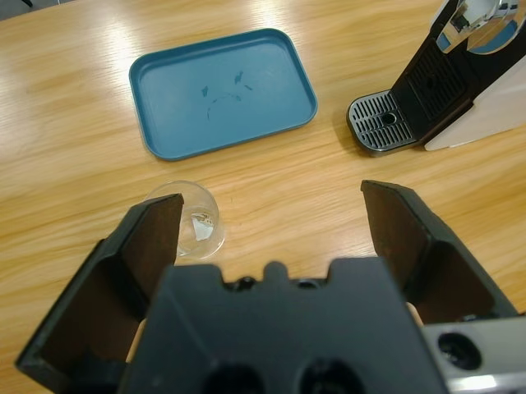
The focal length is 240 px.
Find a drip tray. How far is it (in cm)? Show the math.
Pixel: (376, 122)
Opposite edges: (363, 97), (392, 150)
Span in pixels = sqrt((392 - 363)^2 + (150 - 97)^2) = 60 px
Actual span ≈ 8.3 cm
Distance = focal length * actual span / span in pixels = 240 * 8.3 / 60 = 33.2 cm
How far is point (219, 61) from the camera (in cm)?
35.9
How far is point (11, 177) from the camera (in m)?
0.30
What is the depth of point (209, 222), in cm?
29.9
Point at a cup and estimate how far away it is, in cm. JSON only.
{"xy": [201, 233], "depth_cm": 29.6}
